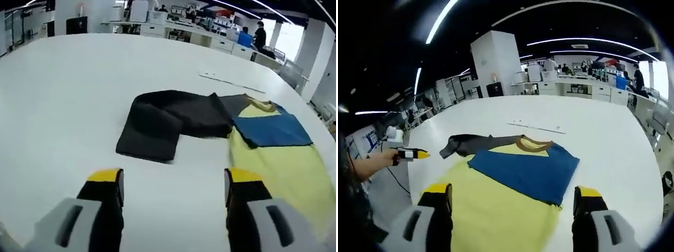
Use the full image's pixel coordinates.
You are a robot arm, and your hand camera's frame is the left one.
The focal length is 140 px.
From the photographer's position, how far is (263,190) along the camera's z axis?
69 mm

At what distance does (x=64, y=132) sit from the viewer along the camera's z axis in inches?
8.30

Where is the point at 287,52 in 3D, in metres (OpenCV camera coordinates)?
(4.472, -2.575, 3.328)

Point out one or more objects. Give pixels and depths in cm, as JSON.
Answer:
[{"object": "blue sleeve", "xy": [272, 130], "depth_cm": 28.8}, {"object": "white table", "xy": [51, 86], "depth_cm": 29.9}]

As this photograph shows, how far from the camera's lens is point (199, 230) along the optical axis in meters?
0.141

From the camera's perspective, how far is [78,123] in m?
0.233

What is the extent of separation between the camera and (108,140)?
22.2 cm

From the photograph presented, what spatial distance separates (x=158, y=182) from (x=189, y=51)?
0.709m

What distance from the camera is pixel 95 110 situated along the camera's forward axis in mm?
266

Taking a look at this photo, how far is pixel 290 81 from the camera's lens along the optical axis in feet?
6.044

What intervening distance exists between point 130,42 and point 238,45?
206.6 centimetres

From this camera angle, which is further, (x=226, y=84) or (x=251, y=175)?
(x=226, y=84)

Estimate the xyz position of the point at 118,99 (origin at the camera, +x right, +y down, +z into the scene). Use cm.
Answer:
(-11.0, -5.7, 30.3)

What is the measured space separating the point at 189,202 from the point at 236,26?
5.792m

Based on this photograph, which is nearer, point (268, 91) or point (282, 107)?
point (282, 107)

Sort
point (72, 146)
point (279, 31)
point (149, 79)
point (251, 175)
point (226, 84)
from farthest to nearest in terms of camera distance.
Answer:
point (279, 31)
point (226, 84)
point (149, 79)
point (72, 146)
point (251, 175)

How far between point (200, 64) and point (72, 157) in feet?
1.862

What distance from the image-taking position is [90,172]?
6.93 inches
